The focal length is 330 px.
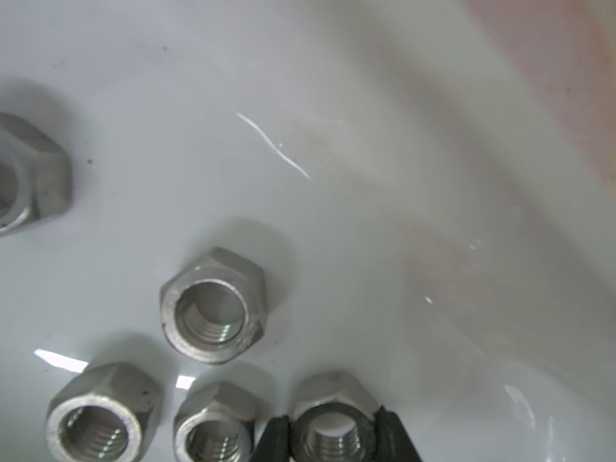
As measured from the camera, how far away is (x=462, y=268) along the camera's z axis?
0.308 ft

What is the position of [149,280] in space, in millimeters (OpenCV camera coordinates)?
(-41, 12, 91)

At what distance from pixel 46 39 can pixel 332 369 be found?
10.3 centimetres

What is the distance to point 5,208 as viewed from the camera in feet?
0.264

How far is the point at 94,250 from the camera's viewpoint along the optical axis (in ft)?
0.291

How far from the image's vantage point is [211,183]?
0.284 ft

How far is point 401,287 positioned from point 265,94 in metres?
0.060

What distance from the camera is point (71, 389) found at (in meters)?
0.088

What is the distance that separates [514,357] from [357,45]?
0.096 meters

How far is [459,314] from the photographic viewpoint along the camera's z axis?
9.6 centimetres

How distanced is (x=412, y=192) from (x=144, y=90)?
0.230 feet

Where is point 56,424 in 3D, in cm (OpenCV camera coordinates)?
(-6.3, 4.6, 8.7)

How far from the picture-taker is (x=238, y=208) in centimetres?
8.8

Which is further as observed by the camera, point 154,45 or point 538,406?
point 538,406

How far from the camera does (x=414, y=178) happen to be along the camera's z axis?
3.52 inches

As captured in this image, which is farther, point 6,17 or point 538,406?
point 538,406

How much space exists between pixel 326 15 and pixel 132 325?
0.294ft

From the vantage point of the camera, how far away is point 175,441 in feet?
0.297

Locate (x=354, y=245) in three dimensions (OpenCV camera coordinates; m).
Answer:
(0.013, 0.004, 0.091)

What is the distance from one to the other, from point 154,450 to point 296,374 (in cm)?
4.8
